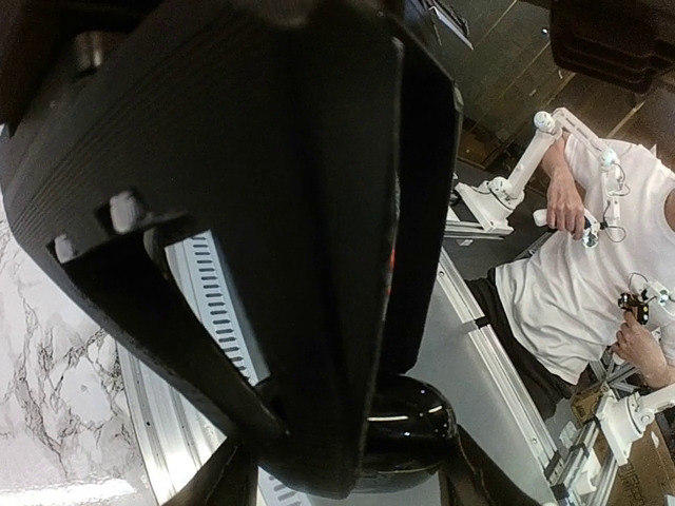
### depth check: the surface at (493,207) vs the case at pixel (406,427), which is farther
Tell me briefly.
Looks like the surface at (493,207).

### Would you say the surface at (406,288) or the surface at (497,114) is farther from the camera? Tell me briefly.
Probably the surface at (497,114).

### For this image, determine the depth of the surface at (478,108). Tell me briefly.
3330 mm or so.

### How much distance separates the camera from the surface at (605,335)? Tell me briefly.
687 mm.

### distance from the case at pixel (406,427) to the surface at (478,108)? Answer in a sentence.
It comes to 3901 mm.

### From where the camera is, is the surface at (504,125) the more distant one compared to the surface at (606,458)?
yep

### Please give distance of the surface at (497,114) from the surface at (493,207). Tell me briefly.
Somewhere around 3224 mm.

